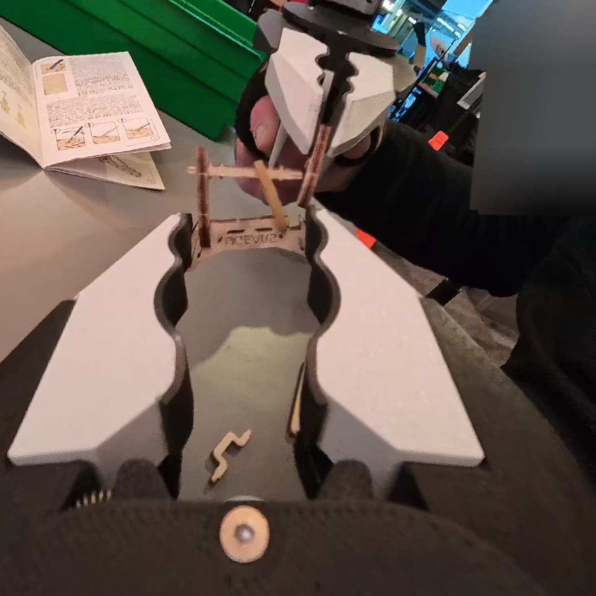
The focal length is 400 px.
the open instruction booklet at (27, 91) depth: 27.0 centimetres
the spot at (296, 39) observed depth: 19.3 centimetres
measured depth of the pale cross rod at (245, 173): 14.0 centimetres
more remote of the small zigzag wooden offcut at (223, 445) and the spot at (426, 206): the spot at (426, 206)
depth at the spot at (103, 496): 6.7 centimetres
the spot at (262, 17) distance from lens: 20.1 centimetres
